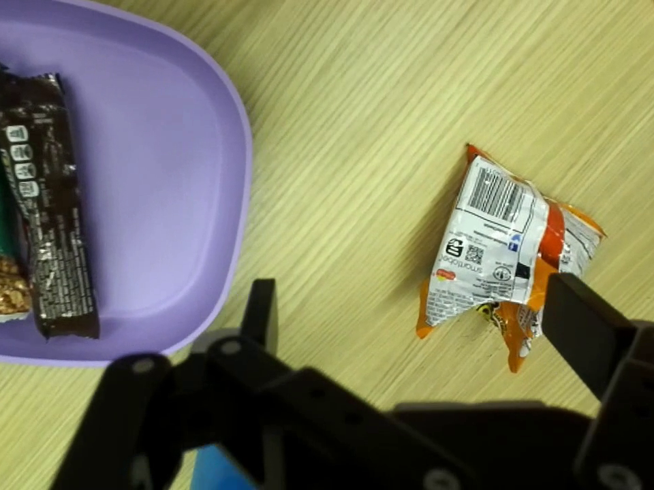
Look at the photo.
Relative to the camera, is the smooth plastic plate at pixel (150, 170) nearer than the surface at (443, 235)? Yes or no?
Yes
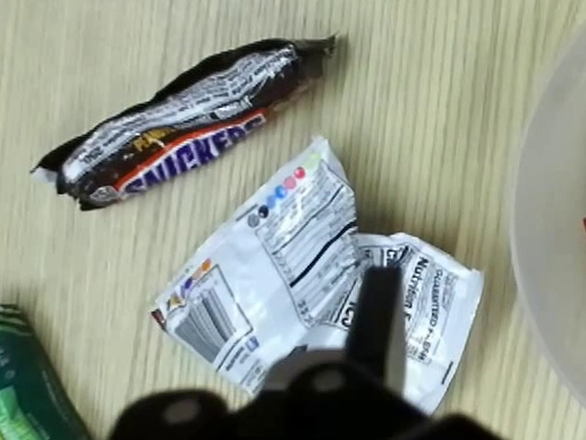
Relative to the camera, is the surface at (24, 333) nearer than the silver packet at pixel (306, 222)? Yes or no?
No
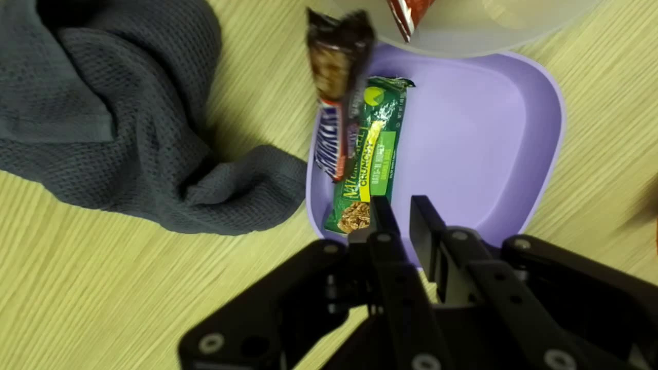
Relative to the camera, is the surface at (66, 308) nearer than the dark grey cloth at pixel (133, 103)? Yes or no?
No
